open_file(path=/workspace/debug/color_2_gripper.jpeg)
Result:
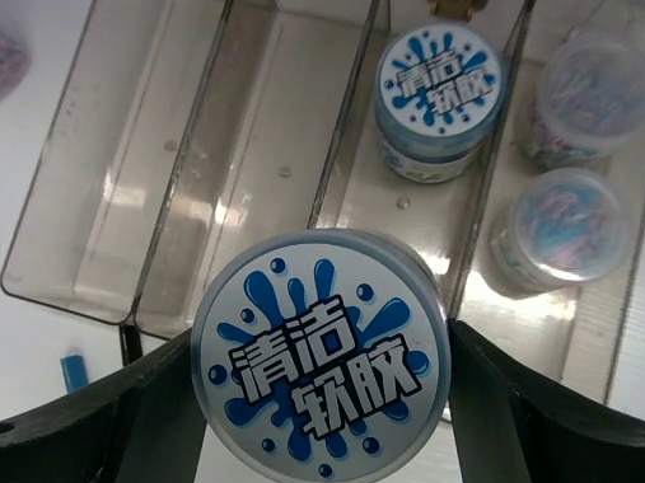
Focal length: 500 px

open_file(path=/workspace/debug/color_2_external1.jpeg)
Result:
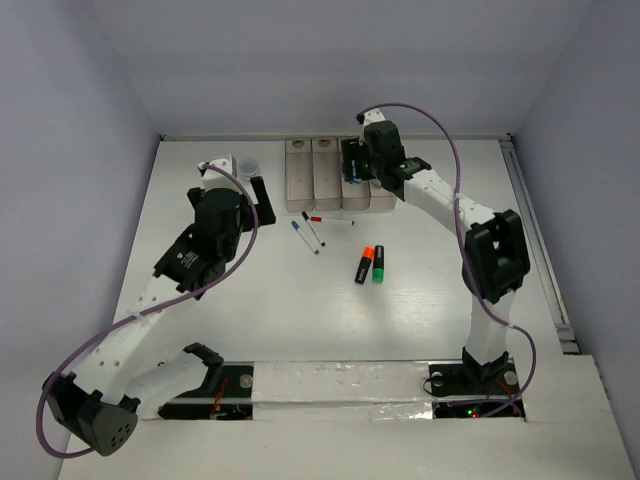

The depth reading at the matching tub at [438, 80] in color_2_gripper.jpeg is 245 millimetres.
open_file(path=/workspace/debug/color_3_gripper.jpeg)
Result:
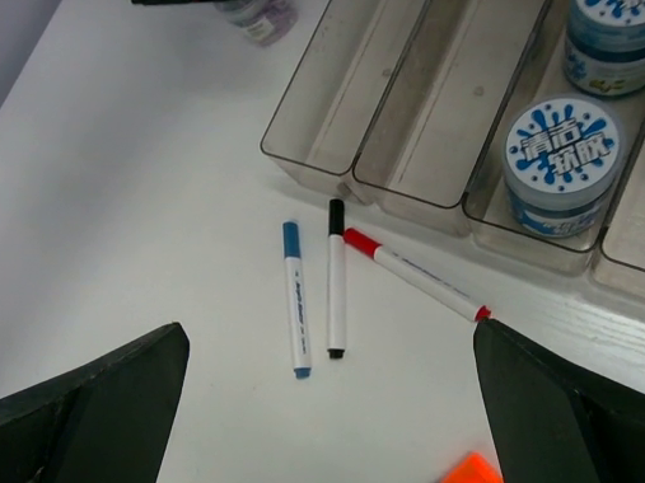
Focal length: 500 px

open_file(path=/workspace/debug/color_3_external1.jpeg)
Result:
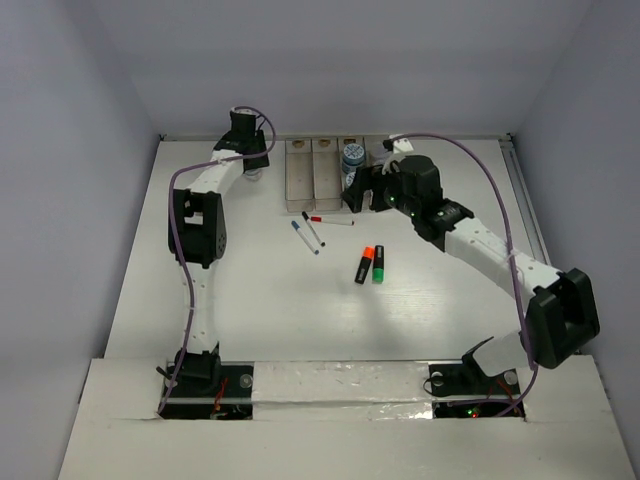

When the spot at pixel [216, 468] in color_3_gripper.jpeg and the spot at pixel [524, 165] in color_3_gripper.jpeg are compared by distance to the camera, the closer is the spot at pixel [524, 165] in color_3_gripper.jpeg.
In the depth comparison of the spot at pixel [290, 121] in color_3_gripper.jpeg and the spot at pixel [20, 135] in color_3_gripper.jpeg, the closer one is the spot at pixel [290, 121] in color_3_gripper.jpeg.
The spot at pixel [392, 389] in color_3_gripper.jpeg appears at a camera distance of 339 millimetres.
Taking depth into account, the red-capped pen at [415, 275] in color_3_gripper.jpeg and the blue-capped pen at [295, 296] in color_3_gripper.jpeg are 94 millimetres apart.
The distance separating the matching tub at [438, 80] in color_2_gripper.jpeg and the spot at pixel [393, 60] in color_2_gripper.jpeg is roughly 24 millimetres.
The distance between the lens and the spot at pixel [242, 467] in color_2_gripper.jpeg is 115 millimetres.
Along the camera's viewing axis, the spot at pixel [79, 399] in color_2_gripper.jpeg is 84 millimetres out.
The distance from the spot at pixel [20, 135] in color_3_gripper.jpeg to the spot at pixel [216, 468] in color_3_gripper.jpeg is 450 millimetres.
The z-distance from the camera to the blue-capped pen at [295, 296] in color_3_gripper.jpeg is 385 millimetres.
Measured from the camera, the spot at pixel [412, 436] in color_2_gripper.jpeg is 112 millimetres away.
